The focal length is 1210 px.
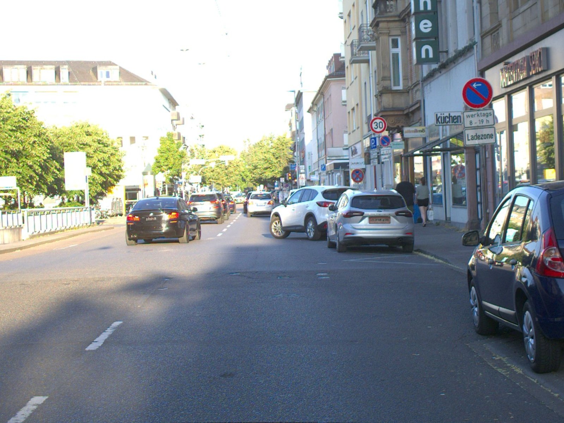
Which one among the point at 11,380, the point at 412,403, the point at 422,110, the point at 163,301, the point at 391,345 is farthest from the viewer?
the point at 422,110

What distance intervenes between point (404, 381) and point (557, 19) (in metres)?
17.6

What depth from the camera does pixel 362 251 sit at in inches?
1131

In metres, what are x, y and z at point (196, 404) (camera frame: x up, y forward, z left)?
(-1.37, 8.59, 0.60)

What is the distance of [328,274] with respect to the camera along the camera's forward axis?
2105 centimetres

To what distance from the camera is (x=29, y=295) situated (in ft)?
60.8

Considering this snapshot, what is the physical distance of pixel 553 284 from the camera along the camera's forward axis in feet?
30.9

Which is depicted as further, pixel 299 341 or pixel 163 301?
pixel 163 301

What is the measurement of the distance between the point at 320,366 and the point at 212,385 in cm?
142

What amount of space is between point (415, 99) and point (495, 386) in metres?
40.3

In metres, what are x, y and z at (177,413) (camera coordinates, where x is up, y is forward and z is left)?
(-1.37, 8.22, 0.71)

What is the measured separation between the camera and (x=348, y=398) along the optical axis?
8.92m

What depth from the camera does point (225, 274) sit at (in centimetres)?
2161

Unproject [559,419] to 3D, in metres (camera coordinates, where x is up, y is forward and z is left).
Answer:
(-1.39, 8.16, -1.86)

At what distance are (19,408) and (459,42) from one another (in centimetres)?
3167

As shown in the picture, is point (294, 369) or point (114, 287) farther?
point (114, 287)

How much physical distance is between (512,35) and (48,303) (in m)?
17.3

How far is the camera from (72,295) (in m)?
18.0

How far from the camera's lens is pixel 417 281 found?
19.2 metres

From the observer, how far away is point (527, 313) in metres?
10.0

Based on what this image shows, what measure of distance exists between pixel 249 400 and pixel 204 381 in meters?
0.97

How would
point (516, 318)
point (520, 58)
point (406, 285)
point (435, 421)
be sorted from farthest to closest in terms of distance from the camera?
point (520, 58) > point (406, 285) > point (516, 318) > point (435, 421)

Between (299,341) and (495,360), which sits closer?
(495,360)
